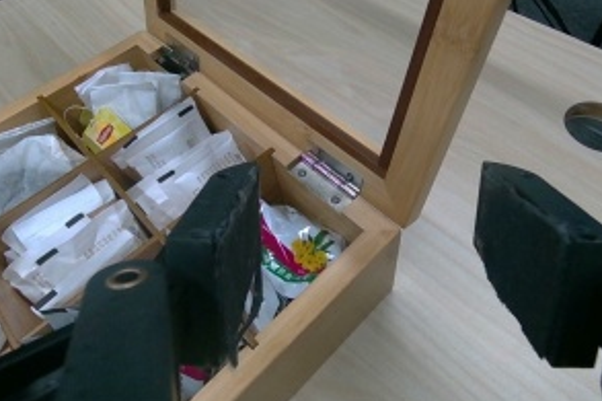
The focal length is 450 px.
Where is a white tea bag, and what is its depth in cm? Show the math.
Position in the image: (38, 159)
Edge pixels: (4, 153), (31, 195)
Span in pixels = sqrt((31 - 4)^2 + (195 - 153)^2) = 50 px
Actual span ≈ 2.8 cm
Distance from the camera = focal length * actual span / span in pixels = 450 * 2.8 / 50 = 25.2 cm
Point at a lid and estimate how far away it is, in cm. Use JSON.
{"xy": [354, 33], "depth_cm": 20.1}
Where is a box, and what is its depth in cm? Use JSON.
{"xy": [286, 128], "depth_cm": 24.0}
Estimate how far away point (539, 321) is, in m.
0.075
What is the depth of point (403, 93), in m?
0.178
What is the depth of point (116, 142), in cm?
24.6
